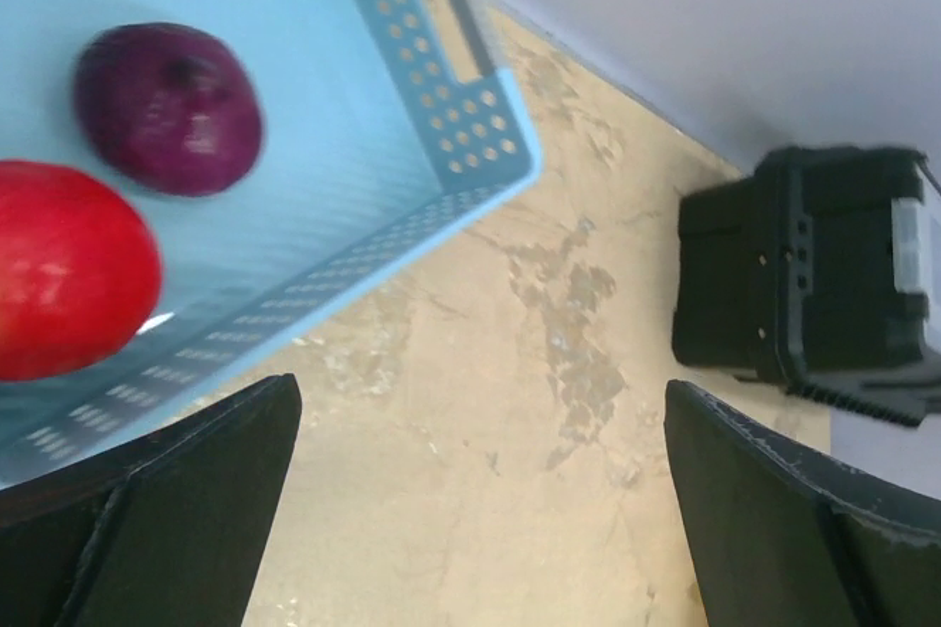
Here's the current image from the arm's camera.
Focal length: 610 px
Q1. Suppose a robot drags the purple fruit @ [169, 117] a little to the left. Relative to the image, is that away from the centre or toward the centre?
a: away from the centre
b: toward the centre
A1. a: away from the centre

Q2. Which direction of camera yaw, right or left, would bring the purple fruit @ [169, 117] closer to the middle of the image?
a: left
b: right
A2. a: left

